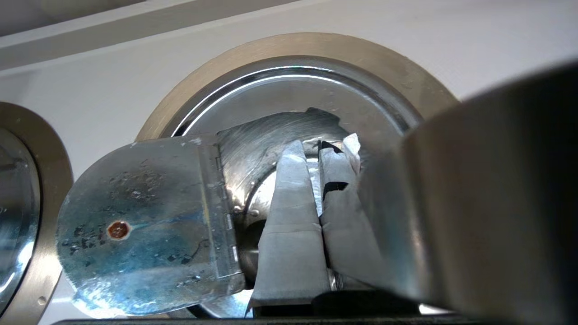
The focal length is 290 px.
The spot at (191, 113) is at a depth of 26.0 centimeters.
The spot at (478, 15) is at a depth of 24.0 centimeters.
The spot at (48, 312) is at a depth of 23.2 centimeters.
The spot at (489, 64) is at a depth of 22.5 centimeters.
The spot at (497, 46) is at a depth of 22.9 centimeters.
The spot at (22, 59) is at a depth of 31.1 centimeters.
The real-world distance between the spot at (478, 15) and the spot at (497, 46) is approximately 3.3 centimeters.
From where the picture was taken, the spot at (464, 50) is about 23.3 centimeters away.
